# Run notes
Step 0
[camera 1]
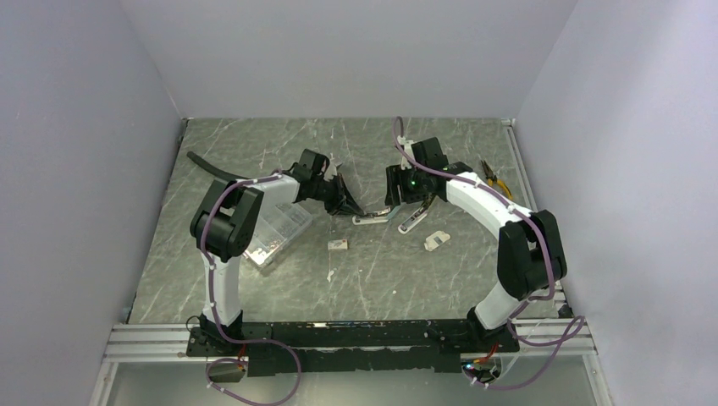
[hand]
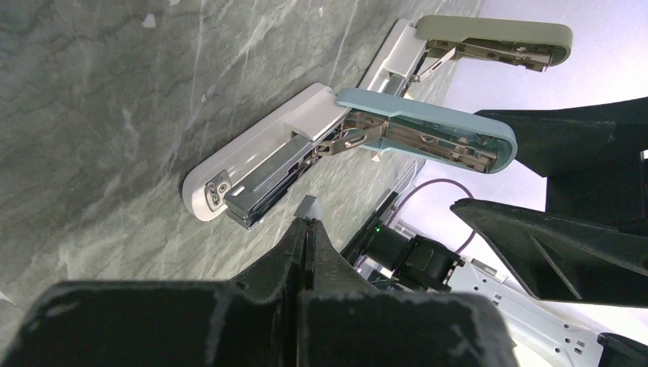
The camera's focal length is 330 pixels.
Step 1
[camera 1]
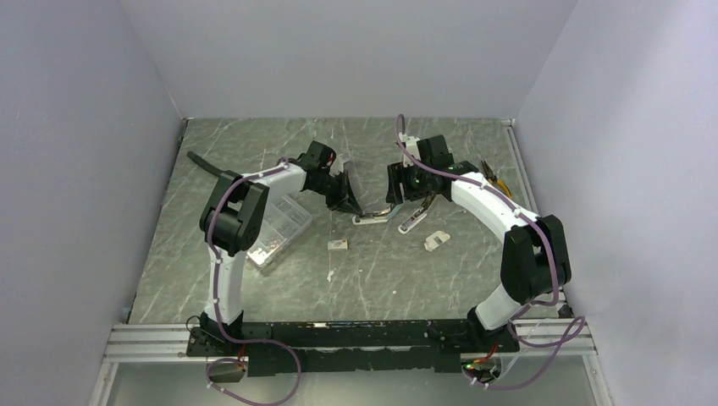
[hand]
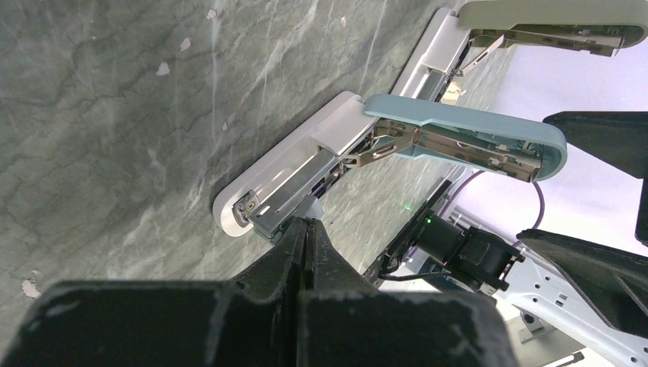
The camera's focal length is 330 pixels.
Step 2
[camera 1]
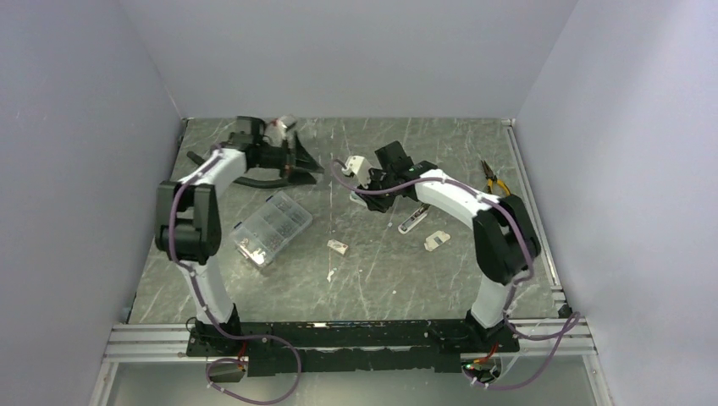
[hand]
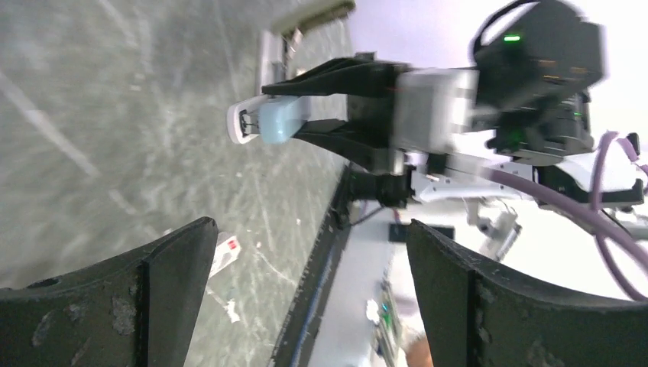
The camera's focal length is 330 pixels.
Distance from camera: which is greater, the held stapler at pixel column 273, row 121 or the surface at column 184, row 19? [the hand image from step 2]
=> the surface at column 184, row 19
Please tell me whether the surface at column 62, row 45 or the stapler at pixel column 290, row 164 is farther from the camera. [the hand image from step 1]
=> the stapler at pixel column 290, row 164
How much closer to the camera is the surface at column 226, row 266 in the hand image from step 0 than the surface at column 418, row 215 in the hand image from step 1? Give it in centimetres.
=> 31.0 cm
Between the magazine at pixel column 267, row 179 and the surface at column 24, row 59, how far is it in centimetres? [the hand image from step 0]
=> 9.0 cm
